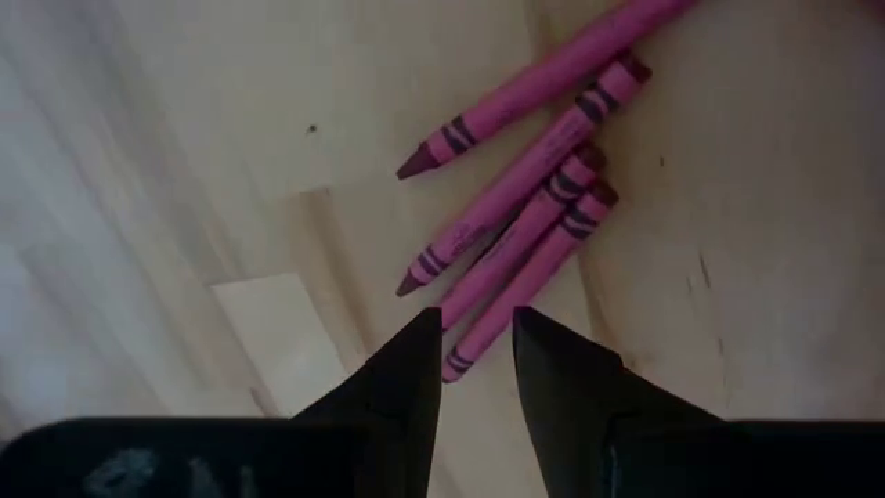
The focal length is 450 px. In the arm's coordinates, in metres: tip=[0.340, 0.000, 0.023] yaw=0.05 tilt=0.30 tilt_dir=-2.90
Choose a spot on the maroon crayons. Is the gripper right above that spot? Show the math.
Maroon crayons: pixel (519, 222)
Going straight down, the gripper lands at: (503, 291)
Offset right in the picture ≈ 0.003 m
Offset up in the picture ≈ 0.021 m
Picture right, in the arm's axes = (cos(yaw), sin(yaw)) = (cos(0.05), sin(0.05)) = (0.999, 0.050)
Picture up, in the arm's axes = (-sin(yaw), cos(yaw)) = (-0.050, 0.999)
Move = offset right * picture right + offset up * picture up = 0.003 * (0.999, 0.050) + 0.021 * (-0.050, 0.999) = (0.002, 0.021) m
New position = tip + move = (0.340, 0.000) + (0.002, 0.021) = (0.342, 0.021) m
Distance to move = sqrt(0.002^2 + 0.021^2) = 0.021 m
Lined up (within 0.02 m)? 0.021 >= 0.02, so no
